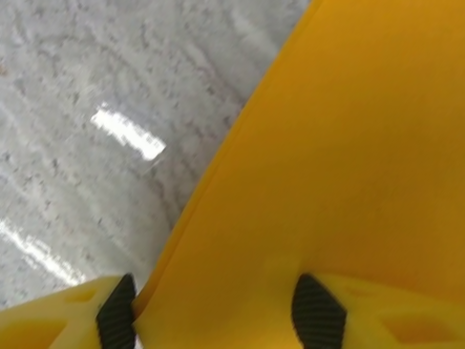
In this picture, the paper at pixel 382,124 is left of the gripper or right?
right
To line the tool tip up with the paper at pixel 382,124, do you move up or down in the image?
up
